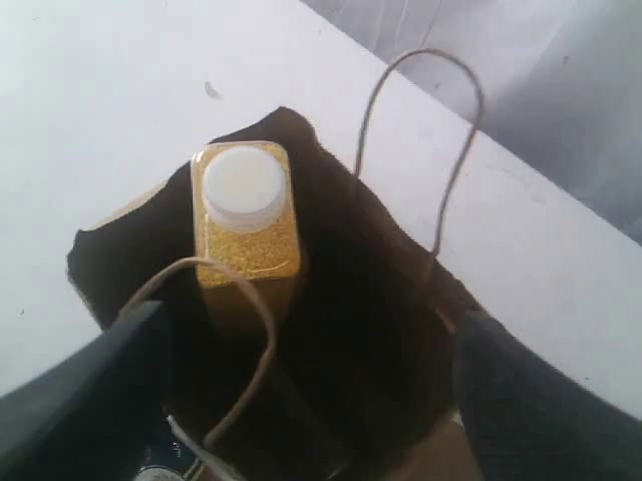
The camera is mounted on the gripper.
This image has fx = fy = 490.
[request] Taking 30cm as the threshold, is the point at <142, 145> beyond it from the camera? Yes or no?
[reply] yes
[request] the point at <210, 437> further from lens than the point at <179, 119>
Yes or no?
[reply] no
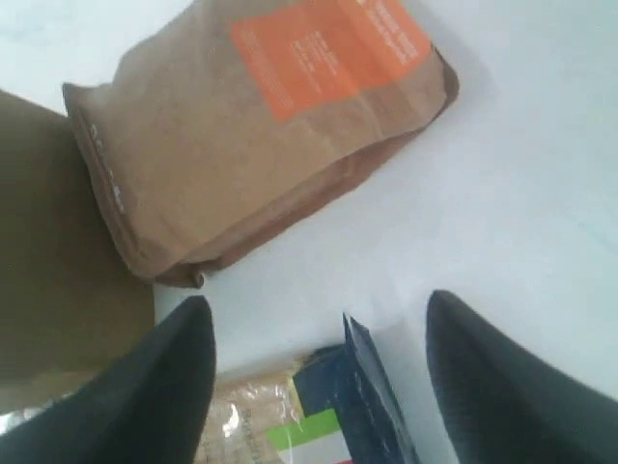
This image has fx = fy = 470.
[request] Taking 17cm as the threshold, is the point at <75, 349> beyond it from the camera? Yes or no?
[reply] yes
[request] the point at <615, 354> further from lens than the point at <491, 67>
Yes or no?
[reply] no
